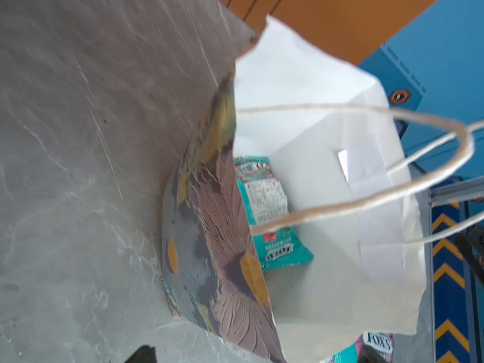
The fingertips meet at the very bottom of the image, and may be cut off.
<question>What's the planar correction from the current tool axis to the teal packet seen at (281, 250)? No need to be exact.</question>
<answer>Move the gripper 3 centimetres right and 8 centimetres down.</answer>
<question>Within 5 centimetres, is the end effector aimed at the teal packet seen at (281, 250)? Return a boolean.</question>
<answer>false</answer>
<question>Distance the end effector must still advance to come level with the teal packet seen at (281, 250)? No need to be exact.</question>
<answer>Something like 18 centimetres.</answer>
